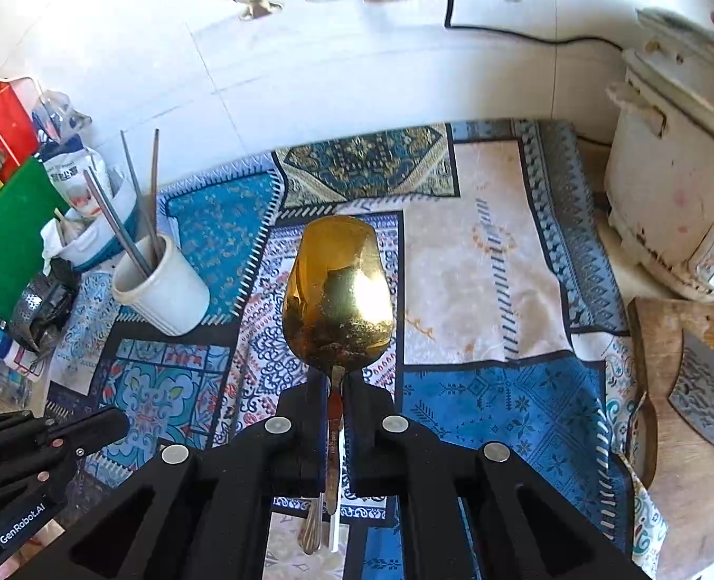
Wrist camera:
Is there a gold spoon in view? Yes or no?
yes

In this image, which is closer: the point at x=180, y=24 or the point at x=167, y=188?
point at x=180, y=24

